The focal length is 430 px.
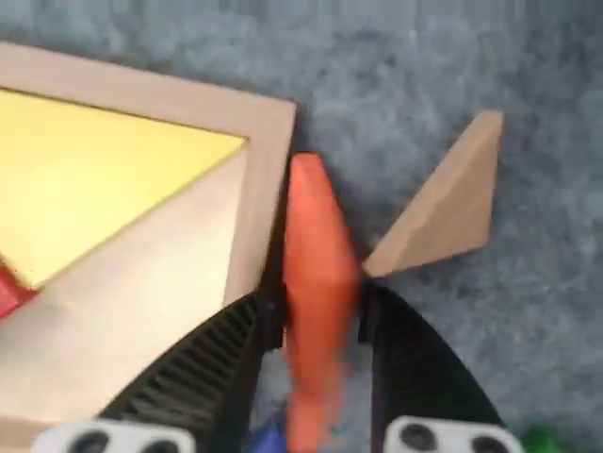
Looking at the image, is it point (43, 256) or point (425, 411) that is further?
point (43, 256)

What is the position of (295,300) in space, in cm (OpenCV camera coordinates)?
(0.0, 2.1, 11.1)

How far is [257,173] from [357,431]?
0.306 feet

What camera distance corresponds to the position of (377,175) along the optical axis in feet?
0.38

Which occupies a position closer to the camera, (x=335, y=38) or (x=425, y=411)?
(x=425, y=411)

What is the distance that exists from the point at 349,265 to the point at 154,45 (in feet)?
0.24

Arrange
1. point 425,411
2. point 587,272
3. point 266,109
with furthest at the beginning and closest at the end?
1. point 587,272
2. point 266,109
3. point 425,411

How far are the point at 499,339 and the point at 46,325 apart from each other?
135 mm

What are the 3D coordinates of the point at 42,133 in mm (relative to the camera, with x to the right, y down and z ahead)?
(-62, -21, 105)

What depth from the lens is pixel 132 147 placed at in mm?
106

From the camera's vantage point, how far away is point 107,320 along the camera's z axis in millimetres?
124

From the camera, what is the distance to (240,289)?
0.12m

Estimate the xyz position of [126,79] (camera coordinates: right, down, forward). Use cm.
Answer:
(-3.9, -3.3, 10.0)

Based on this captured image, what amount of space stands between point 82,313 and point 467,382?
103mm

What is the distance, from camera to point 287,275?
0.11 meters

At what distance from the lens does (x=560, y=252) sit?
4.77 inches

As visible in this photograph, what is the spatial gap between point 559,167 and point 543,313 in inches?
1.72

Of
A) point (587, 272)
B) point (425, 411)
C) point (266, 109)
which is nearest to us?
point (425, 411)

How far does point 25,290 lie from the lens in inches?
4.67

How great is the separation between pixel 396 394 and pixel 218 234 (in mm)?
60

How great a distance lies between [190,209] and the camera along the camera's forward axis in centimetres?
11.3

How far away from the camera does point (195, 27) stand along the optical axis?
4.21 inches

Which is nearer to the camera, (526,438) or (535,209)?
(535,209)
